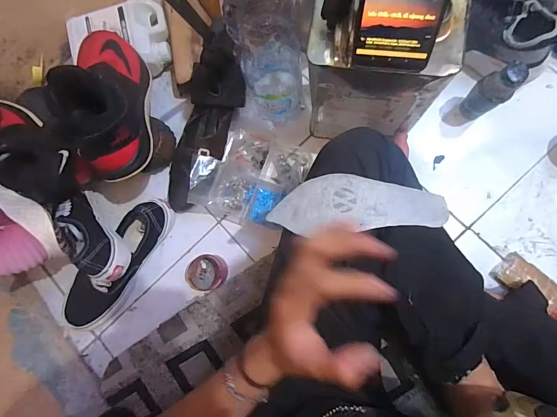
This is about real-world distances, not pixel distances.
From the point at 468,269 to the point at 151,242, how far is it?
481 millimetres

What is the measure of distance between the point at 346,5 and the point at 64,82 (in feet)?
1.167

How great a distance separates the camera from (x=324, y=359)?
9.76 inches

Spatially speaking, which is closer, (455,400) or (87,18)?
(455,400)

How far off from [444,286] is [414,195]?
13.0 cm

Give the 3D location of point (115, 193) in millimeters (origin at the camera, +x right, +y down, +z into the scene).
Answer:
(-311, -28, 628)

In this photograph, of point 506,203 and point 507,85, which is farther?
point 506,203

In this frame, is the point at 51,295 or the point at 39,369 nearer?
the point at 39,369

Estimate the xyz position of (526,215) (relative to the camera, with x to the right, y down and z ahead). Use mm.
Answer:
(408, 11, 541)

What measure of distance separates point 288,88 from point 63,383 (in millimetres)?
595

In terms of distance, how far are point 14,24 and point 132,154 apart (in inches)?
14.37

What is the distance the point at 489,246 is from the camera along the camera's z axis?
53.6 centimetres

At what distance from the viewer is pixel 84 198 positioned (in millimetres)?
582

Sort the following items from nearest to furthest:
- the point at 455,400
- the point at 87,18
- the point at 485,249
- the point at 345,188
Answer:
1. the point at 345,188
2. the point at 455,400
3. the point at 485,249
4. the point at 87,18

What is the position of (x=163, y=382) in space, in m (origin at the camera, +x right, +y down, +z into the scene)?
(-0.173, 0.263, 0.496)

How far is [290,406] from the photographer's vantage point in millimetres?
374

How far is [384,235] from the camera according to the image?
38.9cm

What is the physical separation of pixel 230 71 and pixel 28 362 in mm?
554

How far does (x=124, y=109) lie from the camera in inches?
18.10

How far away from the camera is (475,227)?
1.792 ft

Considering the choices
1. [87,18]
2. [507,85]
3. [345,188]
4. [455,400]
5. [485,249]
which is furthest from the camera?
[87,18]

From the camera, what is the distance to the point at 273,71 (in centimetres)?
52.9

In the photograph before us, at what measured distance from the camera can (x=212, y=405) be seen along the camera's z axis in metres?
0.322
